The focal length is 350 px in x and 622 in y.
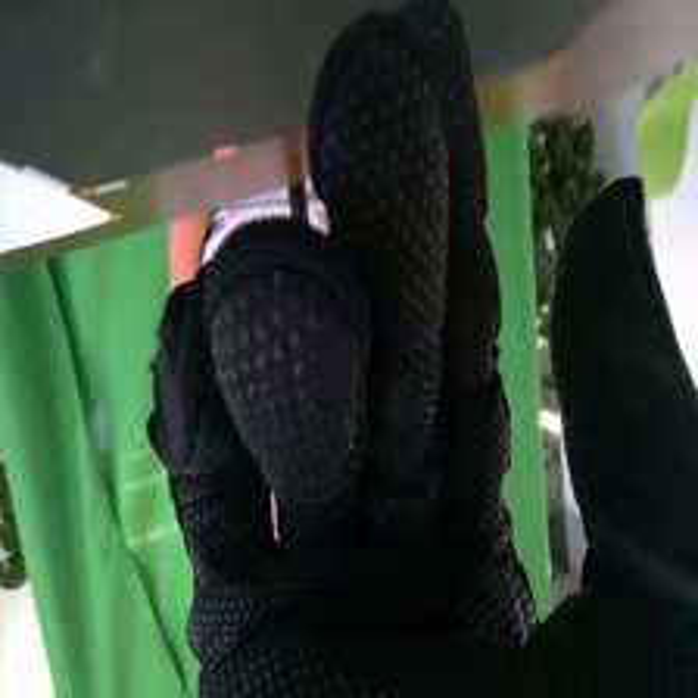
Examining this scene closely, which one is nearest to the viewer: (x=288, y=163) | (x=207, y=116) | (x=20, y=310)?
(x=207, y=116)

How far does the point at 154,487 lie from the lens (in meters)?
1.27

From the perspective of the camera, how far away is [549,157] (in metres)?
2.60

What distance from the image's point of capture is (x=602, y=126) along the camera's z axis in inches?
106.53

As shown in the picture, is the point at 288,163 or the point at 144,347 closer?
the point at 288,163

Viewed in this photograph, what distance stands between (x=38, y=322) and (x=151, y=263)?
38.8 cm

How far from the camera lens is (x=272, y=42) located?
0.20 meters

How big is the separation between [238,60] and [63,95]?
9.2cm

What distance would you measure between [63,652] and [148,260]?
0.85 m

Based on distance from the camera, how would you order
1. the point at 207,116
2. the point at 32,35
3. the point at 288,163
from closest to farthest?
the point at 32,35 → the point at 207,116 → the point at 288,163

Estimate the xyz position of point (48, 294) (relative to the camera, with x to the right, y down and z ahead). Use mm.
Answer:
(-1021, -98, 1171)

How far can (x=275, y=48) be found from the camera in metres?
0.20

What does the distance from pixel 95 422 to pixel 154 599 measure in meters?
0.44

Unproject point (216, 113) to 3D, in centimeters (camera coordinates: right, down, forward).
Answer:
(-9.6, -9.3, 24.9)

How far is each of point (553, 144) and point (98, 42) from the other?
3025 mm

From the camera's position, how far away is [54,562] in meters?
1.21

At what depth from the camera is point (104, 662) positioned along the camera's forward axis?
130.2cm

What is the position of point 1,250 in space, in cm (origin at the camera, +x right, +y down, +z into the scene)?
(-34.7, -5.3, 34.6)

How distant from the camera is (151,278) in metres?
1.16

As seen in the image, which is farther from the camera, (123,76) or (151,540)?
(151,540)

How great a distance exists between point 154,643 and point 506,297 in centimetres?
157.1

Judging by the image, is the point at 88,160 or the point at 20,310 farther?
the point at 20,310

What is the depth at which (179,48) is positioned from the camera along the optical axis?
0.592ft
